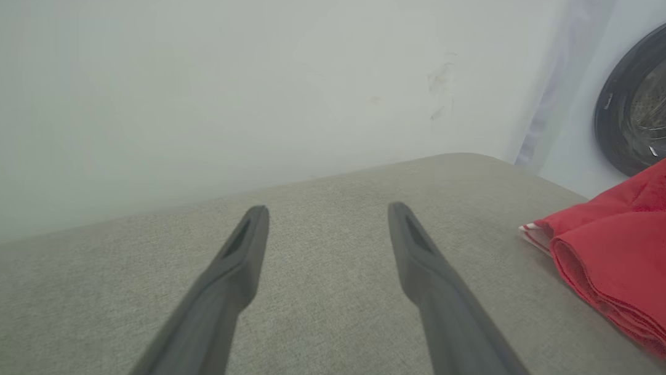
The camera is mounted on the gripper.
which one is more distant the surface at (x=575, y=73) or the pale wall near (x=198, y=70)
The surface at (x=575, y=73).
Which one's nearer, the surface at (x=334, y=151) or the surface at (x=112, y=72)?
The surface at (x=112, y=72).
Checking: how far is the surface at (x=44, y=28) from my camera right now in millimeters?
364 mm.
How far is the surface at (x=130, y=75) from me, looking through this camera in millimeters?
429 mm.
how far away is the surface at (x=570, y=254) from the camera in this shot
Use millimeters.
274 mm.
